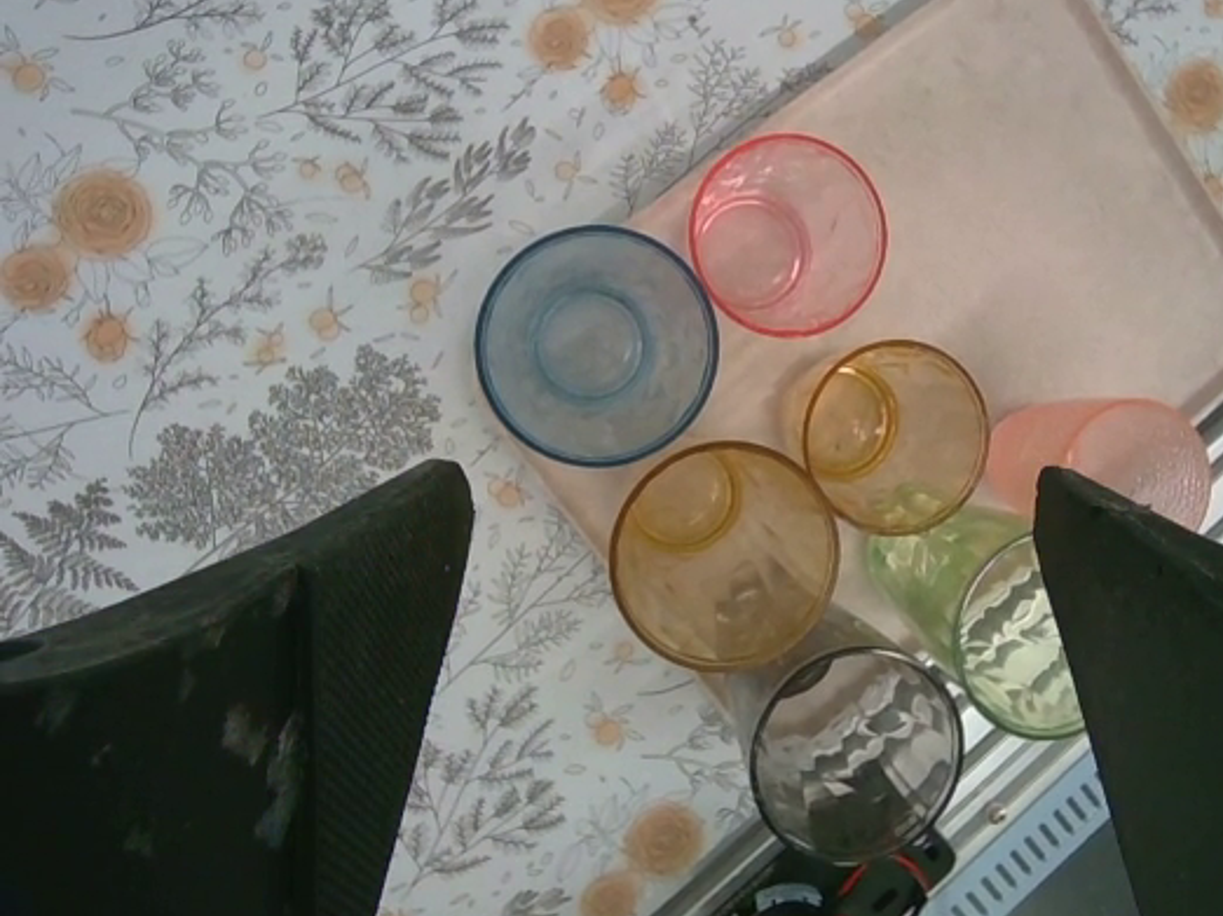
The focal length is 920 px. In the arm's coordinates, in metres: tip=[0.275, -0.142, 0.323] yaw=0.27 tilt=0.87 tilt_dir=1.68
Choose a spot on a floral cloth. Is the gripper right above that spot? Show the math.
Floral cloth: at (331, 50)
Where the gripper would land: (660, 415)
Error right in the image ≈ -0.143 m
Error up in the image ≈ 0.165 m
Image right, in the arm's axes = (cos(yaw), sin(yaw)) = (cos(0.27), sin(0.27)) = (0.964, 0.267)
Image up, in the arm's axes = (-sin(yaw), cos(yaw)) = (-0.267, 0.964)
Move = error right * image right + error up * image up = -0.143 * (0.964, 0.267) + 0.165 * (-0.267, 0.964) = (-0.182, 0.121) m
New position = tip + move = (0.275, -0.142) + (-0.182, 0.121) = (0.093, -0.021) m
Length of the move = sqrt((-0.182)^2 + 0.121^2) = 0.219 m
Lined up (within 0.02 m)? 0.219 >= 0.02, so no
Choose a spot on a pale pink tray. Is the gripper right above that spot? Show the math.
Pale pink tray: at (1064, 258)
Where the gripper would land: (660, 415)
Error right in the image ≈ 0.232 m
Error up in the image ≈ 0.073 m
Image right, in the arm's axes = (cos(yaw), sin(yaw)) = (cos(0.27), sin(0.27)) = (0.964, 0.267)
Image up, in the arm's axes = (-sin(yaw), cos(yaw)) = (-0.267, 0.964)
Move = error right * image right + error up * image up = 0.232 * (0.964, 0.267) + 0.073 * (-0.267, 0.964) = (0.204, 0.132) m
New position = tip + move = (0.275, -0.142) + (0.204, 0.132) = (0.479, -0.010) m
Length of the move = sqrt(0.204^2 + 0.132^2) = 0.243 m
Lined up (within 0.02 m)? 0.243 >= 0.02, so no
